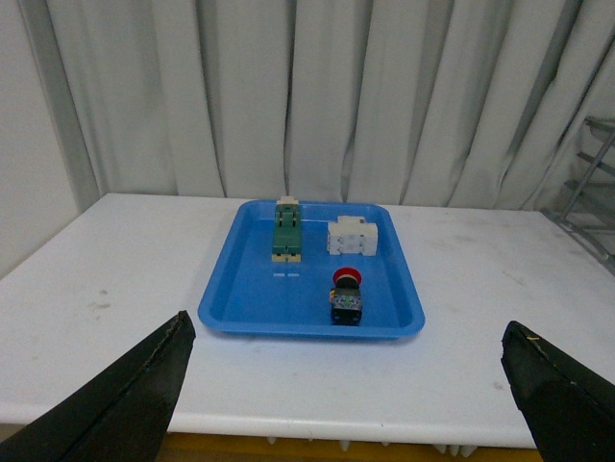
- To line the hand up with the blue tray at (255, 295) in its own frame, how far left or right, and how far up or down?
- 7.8 centimetres to the left, then 25.8 centimetres down
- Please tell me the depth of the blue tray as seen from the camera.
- Approx. 51.8 centimetres
